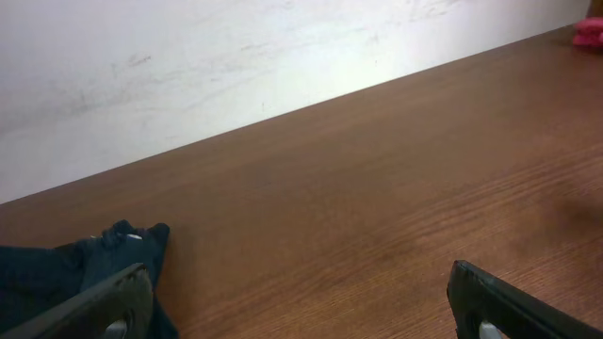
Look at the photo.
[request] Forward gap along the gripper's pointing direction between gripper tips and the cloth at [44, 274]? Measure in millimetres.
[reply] Looks like 156mm.
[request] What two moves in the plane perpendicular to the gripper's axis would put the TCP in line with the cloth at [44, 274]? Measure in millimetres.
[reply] Shift 259mm left and 156mm down.
